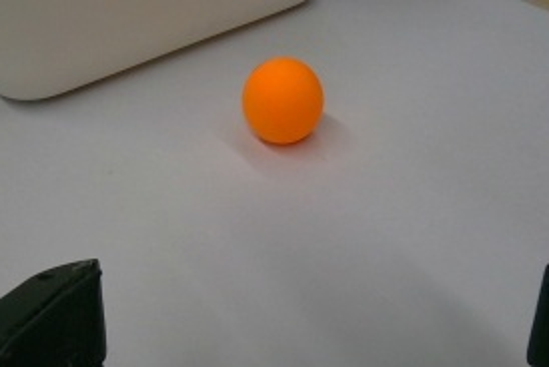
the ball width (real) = 0.039 metres.
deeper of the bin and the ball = The bin.
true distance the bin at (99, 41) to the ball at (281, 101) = 0.116 metres.
